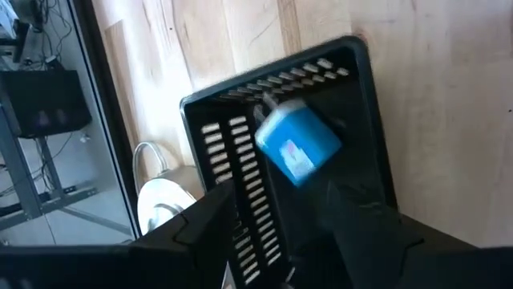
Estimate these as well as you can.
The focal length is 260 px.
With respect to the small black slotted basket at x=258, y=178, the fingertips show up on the right side of the frame.
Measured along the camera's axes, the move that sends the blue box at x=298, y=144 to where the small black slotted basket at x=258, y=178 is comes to 2.2 centimeters left, 2.5 centimeters down and 5.1 centimeters forward.
